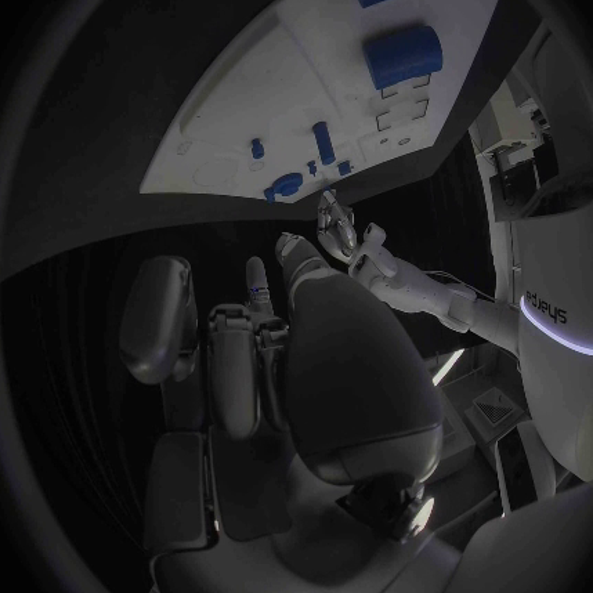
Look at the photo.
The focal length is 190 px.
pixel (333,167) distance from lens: 0.335 m
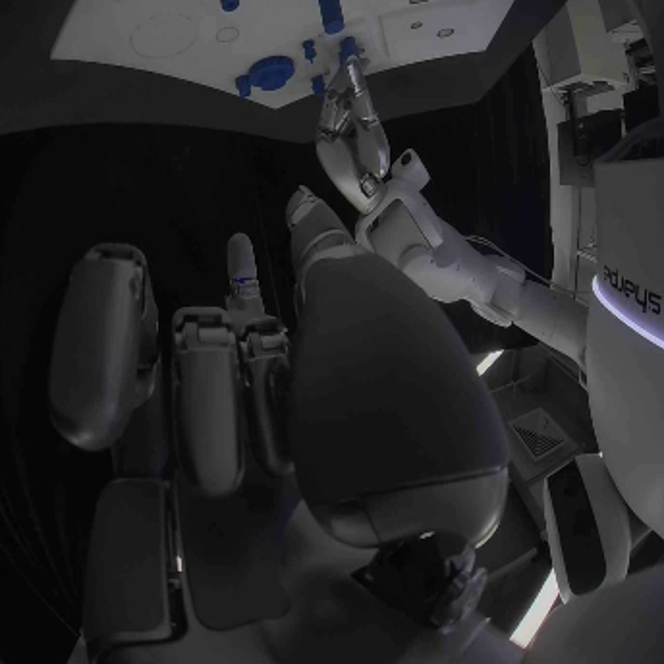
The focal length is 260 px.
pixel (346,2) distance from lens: 0.162 m
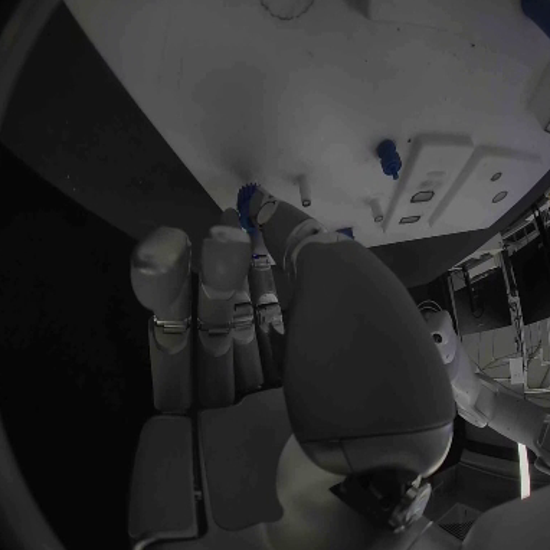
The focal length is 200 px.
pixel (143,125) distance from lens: 0.090 m
